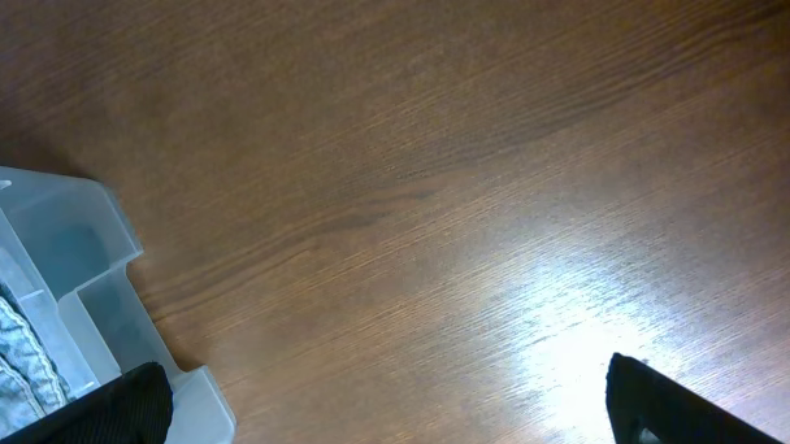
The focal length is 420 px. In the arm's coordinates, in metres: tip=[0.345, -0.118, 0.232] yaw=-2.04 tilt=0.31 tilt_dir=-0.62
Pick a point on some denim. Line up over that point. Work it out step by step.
Denim: at (0, 408)
Spot straight below the gripper: (357, 240)
Offset right in the picture ≈ -0.205 m
Offset up in the picture ≈ -0.085 m
Picture right, in the arm's axes = (cos(yaw), sin(yaw)) = (cos(-2.04), sin(-2.04)) = (-0.452, -0.892)
Picture up, in the arm's axes = (-sin(yaw), cos(yaw)) = (0.892, -0.452)
Move = offset right · picture right + offset up · picture up = -0.205 · (-0.452, -0.892) + (-0.085) · (0.892, -0.452) = (0.017, 0.221) m
New position = tip + move = (0.345, -0.118) + (0.017, 0.221) = (0.362, 0.103) m
Distance to move = √(0.017² + 0.221²) = 0.222 m
Lined up to begin with (within 0.02 m)? 0.222 ≥ 0.02, so no
